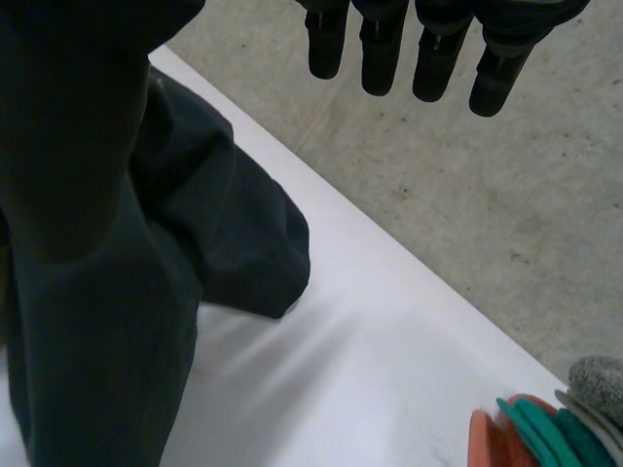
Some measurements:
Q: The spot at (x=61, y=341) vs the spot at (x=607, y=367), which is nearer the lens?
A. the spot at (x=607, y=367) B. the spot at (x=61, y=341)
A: B.
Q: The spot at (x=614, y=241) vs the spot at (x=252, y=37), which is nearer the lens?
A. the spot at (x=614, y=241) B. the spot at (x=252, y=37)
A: A.
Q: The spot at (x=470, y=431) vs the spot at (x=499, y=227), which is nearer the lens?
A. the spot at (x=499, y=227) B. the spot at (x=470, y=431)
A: B.
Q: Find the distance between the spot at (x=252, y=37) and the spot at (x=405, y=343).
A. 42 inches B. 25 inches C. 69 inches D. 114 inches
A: B.
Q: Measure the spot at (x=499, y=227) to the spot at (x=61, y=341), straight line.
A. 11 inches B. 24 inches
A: B.
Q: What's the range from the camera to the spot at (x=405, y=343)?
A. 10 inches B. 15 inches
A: B.
